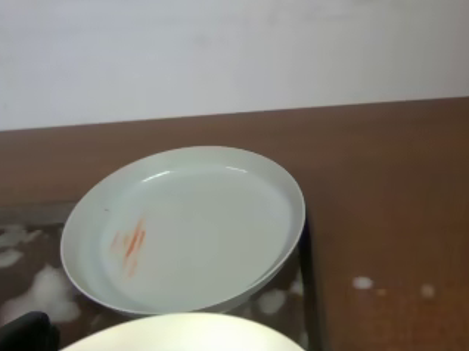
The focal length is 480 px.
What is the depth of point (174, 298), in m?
0.334
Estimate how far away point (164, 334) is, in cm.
29.0
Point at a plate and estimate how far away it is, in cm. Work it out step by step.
Location: (180, 236)
Opposite edges: (62, 237), (303, 223)
Size in the image = sqrt((303 - 62)^2 + (237 - 223)^2) = 241 px
True size: about 18.4 cm
Depth = focal length * true size / size in the image = 480 * 18.4 / 241 = 36.6 cm
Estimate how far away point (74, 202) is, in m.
0.432
